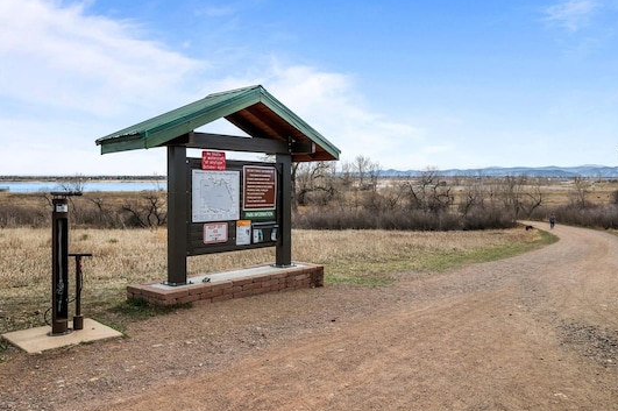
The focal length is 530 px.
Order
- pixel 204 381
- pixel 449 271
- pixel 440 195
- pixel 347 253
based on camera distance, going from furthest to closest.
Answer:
pixel 440 195
pixel 347 253
pixel 449 271
pixel 204 381

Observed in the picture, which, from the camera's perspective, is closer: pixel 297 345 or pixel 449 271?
pixel 297 345

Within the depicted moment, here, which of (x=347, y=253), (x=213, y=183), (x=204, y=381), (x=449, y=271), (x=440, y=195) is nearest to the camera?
(x=204, y=381)

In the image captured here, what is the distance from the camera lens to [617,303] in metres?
9.32

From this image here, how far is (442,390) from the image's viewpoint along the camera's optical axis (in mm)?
4870

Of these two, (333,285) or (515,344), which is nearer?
(515,344)

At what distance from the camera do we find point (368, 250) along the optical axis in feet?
61.0

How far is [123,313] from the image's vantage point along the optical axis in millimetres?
7725

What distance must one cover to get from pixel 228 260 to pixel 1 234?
14269 millimetres

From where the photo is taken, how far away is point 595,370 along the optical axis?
5527 millimetres

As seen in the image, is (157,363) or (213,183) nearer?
(157,363)

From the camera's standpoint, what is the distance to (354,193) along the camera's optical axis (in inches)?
2747

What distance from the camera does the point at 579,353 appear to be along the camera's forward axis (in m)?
6.14

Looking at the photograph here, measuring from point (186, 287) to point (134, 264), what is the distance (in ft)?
20.7

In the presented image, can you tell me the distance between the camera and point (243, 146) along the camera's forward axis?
367 inches

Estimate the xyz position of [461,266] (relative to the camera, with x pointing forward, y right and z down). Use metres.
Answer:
(14.76, 4.32, 1.71)

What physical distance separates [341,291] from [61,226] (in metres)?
5.21

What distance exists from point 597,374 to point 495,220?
4278cm

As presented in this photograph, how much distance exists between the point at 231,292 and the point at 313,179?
2302 inches

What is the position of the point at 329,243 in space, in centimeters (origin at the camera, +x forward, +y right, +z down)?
(2145, 86, 157)

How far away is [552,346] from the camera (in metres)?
6.42

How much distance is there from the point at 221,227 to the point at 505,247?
59.4 ft

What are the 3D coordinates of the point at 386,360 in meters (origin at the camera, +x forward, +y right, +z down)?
(5.74, 0.86, 1.70)
